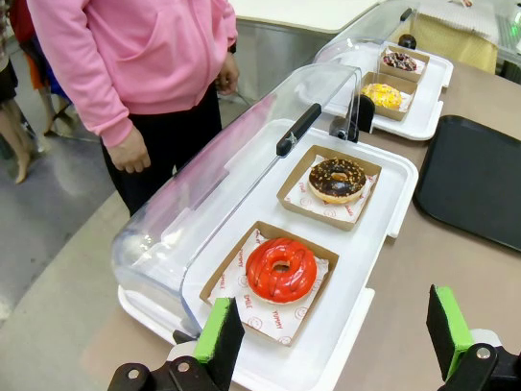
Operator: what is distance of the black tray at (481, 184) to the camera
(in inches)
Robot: 24.3 inches
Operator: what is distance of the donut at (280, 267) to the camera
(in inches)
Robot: 17.9 inches
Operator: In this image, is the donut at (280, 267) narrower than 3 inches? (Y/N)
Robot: N
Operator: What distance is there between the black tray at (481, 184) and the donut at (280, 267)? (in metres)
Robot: 0.422 metres
